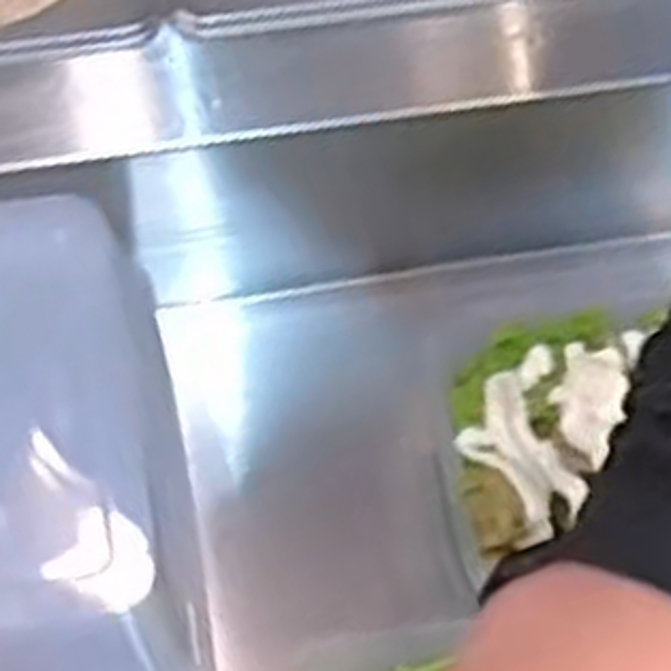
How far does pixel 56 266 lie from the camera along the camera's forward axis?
0.485 m

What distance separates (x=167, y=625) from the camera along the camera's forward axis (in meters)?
0.466

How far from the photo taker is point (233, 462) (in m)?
0.586

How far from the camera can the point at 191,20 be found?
541mm

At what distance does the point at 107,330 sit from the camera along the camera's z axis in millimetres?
483

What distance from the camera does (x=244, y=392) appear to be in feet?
1.949

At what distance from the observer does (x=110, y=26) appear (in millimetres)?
540

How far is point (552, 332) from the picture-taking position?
55.5 cm
